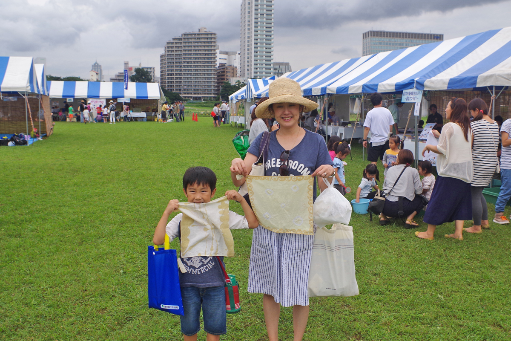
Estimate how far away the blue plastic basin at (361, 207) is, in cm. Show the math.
Edge pixels: (350, 201), (370, 201)
Actual size ≈ 30.1 cm
Size in the image = 370 - 350 = 20 px
Focal length ≈ 370 px
Distance = focal length · actual size / size in the image = 370 · 30.1 / 20 = 556.9 cm
